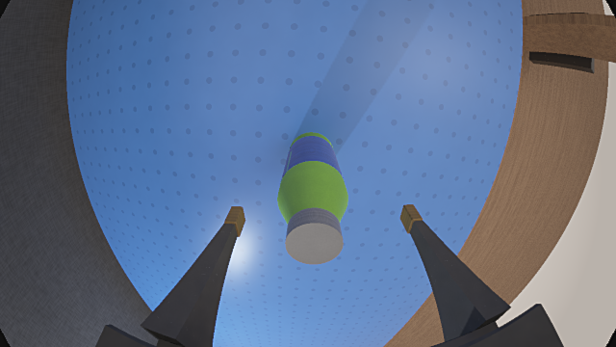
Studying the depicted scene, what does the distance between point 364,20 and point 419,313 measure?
2.845 metres

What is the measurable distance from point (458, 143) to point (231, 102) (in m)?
0.275

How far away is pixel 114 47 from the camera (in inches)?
6.54

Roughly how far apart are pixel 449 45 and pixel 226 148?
0.284 meters

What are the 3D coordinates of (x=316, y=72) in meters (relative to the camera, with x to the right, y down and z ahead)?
(0.008, -0.100, 0.197)

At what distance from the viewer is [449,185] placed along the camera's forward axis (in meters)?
0.249

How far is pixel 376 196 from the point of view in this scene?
255 mm

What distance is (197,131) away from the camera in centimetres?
22.1

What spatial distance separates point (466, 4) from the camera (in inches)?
5.86

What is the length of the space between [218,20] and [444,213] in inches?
14.95

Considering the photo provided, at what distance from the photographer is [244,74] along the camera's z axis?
0.197m

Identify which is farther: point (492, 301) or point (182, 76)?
point (182, 76)

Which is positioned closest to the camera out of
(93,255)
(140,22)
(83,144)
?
(140,22)

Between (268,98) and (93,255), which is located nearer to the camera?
(268,98)

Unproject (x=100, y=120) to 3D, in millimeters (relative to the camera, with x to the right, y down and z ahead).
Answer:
(-311, -80, 207)

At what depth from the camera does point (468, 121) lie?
0.212 m

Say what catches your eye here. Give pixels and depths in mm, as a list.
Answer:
- bottle [313,198]: 119 mm

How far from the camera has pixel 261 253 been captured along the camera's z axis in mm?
296
